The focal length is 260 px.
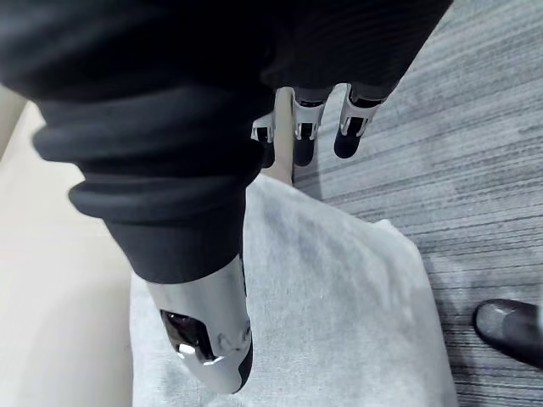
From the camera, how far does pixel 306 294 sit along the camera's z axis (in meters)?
0.21

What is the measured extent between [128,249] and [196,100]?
0.04m

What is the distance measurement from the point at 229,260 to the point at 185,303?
0.02 m

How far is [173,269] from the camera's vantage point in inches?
2.41

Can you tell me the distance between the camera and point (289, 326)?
197 mm

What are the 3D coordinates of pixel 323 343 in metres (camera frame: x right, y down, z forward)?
(0.046, 0.101, 0.199)

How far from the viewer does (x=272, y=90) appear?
0.198ft

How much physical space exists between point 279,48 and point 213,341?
0.08 m

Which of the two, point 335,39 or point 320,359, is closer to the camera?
point 335,39

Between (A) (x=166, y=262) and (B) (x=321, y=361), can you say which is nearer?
(A) (x=166, y=262)

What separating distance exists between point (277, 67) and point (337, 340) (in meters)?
0.20

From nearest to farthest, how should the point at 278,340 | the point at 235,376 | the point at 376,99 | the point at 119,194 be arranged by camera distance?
the point at 119,194 → the point at 235,376 → the point at 376,99 → the point at 278,340

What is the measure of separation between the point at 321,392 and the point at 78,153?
0.21 metres

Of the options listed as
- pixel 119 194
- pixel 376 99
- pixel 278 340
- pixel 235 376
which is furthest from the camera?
pixel 278 340

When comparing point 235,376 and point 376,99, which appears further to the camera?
point 376,99

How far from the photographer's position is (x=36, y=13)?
0.04 meters

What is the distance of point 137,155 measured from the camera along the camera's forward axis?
50mm

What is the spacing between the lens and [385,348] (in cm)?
21.7

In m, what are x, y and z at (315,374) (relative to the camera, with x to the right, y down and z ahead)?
(0.037, 0.117, 0.186)

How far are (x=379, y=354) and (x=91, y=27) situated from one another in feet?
0.84

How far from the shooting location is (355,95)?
12.6cm

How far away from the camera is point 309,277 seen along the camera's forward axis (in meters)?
0.22

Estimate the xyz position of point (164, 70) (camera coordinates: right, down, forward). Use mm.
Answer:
(-17, -24, 43)
